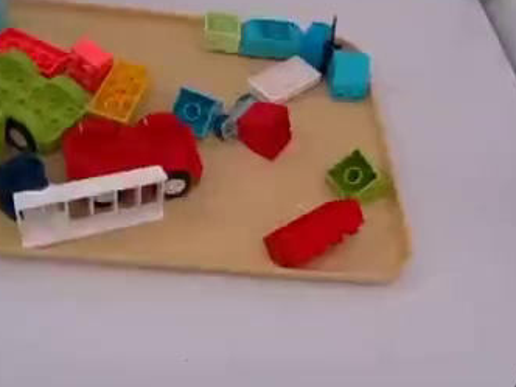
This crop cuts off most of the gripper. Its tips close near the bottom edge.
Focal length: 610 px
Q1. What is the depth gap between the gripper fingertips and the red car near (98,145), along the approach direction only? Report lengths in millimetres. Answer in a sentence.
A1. The gripper's remaining advance to be level with the red car near (98,145) is 319 millimetres.

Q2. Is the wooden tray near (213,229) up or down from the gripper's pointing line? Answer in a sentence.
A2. To aim directly at the wooden tray near (213,229), the end effector must shift, in its own frame, down.

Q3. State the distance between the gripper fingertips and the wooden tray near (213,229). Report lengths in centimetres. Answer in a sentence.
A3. Right now, the wooden tray near (213,229) is 33.6 centimetres from the gripper tips.

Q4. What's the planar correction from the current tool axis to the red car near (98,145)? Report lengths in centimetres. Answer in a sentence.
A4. The in-plane displacement from the gripper axis to the red car near (98,145) amounts to 9.2 centimetres to the left and 10.5 centimetres down.

